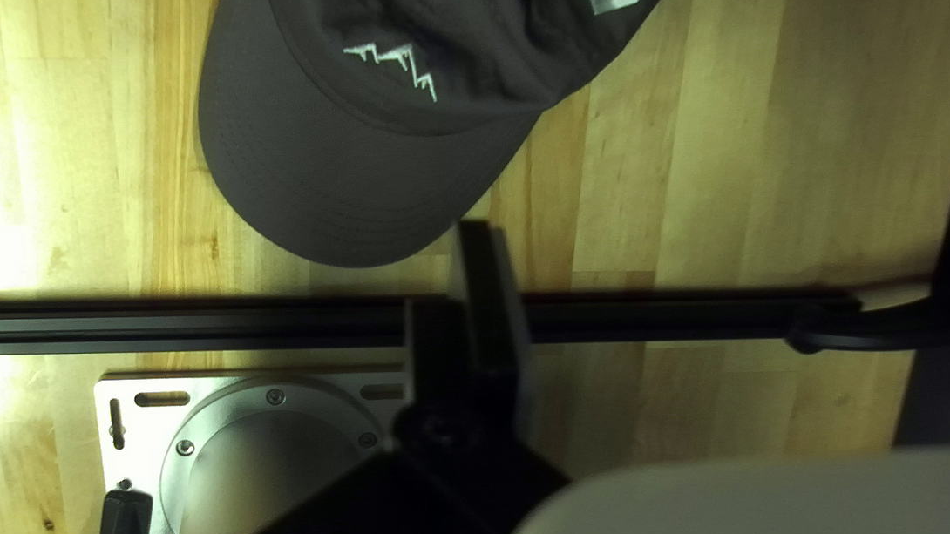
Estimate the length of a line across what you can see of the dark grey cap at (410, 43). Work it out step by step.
True size ~ 18.6 cm
Endpoints: (207, 43), (625, 43)
Size in the image = 625 - 207 = 418 px
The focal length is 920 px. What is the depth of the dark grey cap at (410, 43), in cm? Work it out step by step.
Distance = focal length * true size / size in the image = 920 * 18.6 / 418 = 40.9 cm
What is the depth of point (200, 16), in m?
0.427
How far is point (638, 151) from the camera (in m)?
0.468
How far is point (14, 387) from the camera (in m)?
0.486
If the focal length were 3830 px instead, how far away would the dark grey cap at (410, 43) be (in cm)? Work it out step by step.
Distance = focal length * true size / size in the image = 3830 * 18.6 / 418 = 170.4 cm
